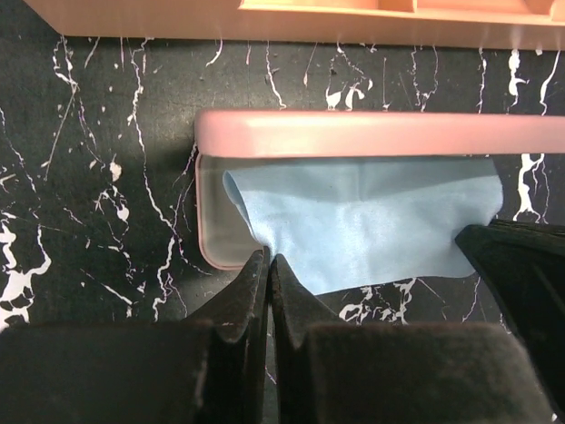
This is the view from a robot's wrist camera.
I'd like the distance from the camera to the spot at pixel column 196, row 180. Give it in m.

0.18 meters

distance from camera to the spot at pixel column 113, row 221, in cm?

18 centimeters

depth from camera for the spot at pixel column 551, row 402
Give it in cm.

13 centimeters

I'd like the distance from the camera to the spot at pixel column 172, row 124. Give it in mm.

183 millimeters

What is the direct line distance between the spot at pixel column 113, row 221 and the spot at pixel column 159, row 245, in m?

0.03 meters

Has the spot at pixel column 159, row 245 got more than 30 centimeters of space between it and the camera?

no

